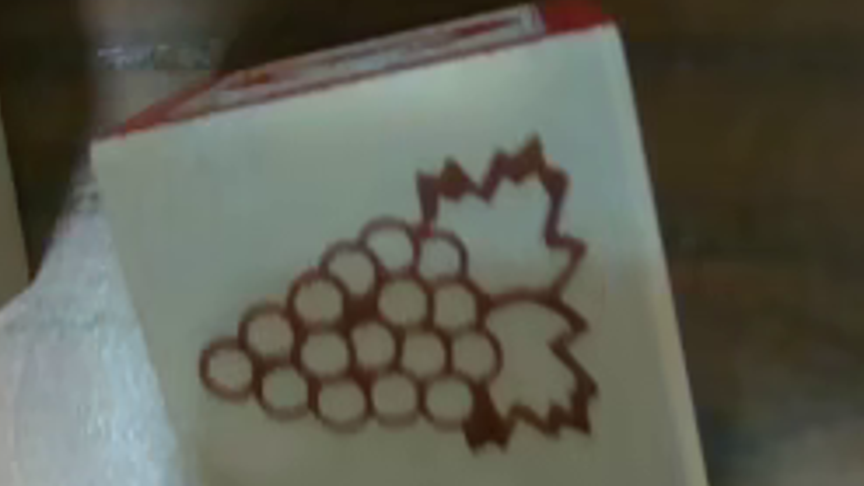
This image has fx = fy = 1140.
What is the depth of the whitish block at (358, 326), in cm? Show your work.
Real size ≈ 2.9 cm
Opposite edges: (154, 368), (662, 264)
Size in the image = √((662 - 154)² + (368 - 264)²) = 519 px
Distance = focal length · real size / size in the image = 1140 · 2.9 / 519 = 6.4 cm
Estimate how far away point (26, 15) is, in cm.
8.8
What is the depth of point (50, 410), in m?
0.097
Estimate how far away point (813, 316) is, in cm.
9.3
